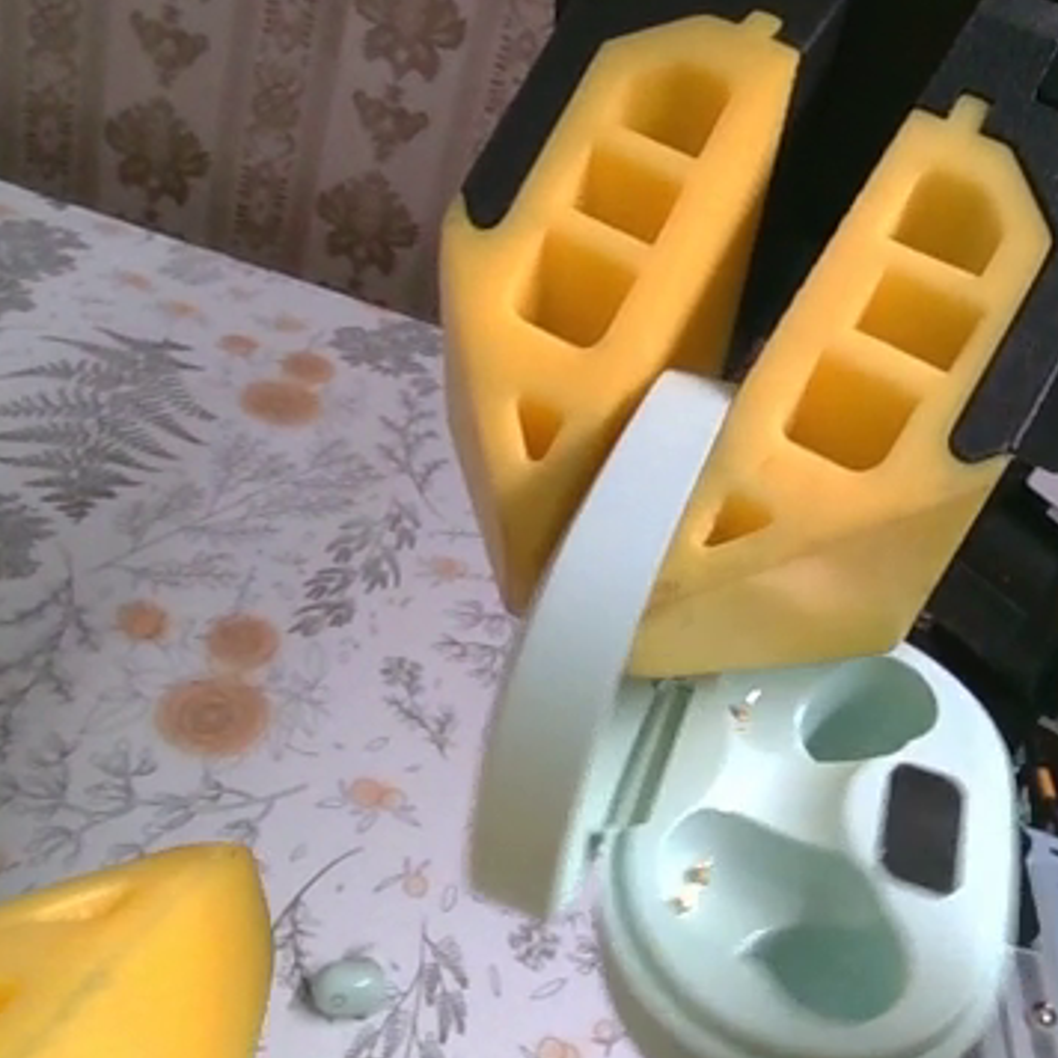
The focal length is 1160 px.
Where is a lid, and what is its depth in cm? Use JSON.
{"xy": [545, 786], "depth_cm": 9.0}
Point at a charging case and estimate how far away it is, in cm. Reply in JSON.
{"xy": [797, 836], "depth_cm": 11.4}
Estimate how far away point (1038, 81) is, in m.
0.121
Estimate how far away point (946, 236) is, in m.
0.121
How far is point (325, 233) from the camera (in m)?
0.768
